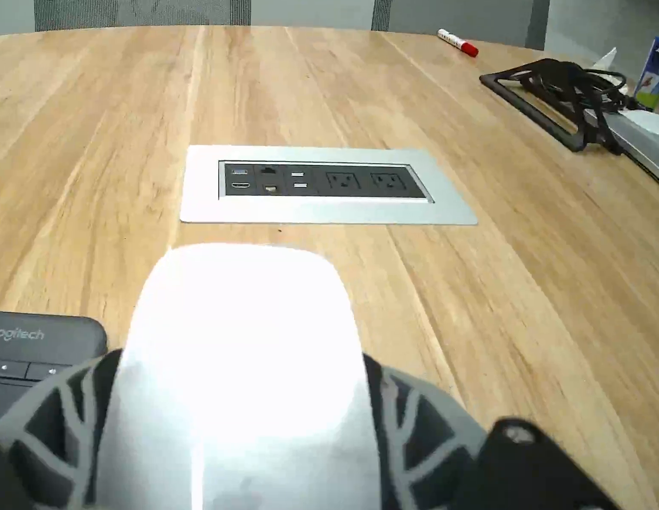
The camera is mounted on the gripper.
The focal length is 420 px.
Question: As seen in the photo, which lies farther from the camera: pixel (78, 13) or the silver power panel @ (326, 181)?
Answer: Pixel (78, 13) is further away.

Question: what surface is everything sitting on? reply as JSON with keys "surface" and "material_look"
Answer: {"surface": "table", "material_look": "light wood grain"}

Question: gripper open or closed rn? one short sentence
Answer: Can't tell from this view, since only a broad silver piece and the parts around it are visible.

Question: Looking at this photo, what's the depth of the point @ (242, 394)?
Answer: Around 93 mm.

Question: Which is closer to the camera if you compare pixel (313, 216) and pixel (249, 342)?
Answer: Going with pixel (249, 342).

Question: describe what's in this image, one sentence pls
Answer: A robot's wrist or gripper view over a light wood-look table with a built-in power and port panel, a red-capped marker, a black frame with cables, and part of a dark Logitech device at the left edge.

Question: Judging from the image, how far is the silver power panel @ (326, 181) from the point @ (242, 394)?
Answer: roughly 301 mm

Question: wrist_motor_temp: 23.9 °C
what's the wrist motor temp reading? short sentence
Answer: The wrist motor temperature reads 23.9 °C.

